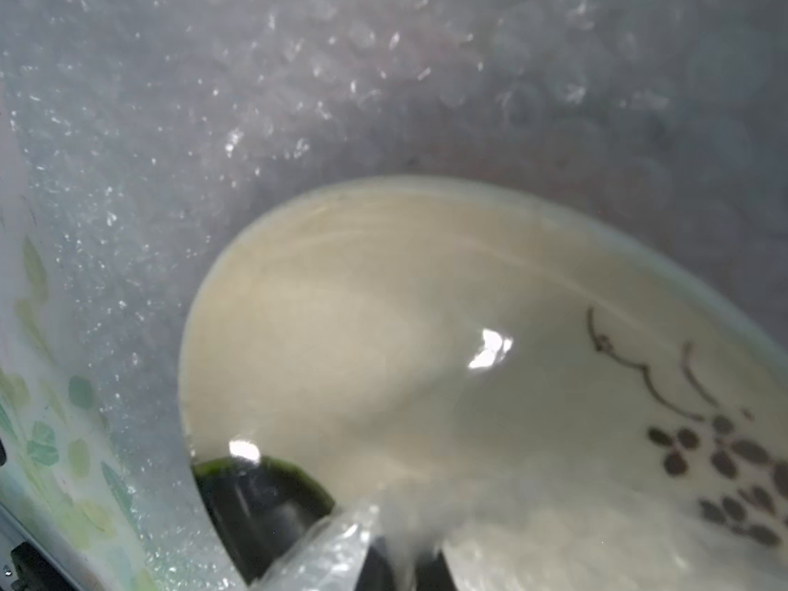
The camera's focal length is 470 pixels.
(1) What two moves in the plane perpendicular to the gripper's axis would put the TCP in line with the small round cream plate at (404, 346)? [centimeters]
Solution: Go 0.1 cm left and 3.7 cm up.
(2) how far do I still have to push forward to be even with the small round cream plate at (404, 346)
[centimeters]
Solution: Still 1.3 cm.
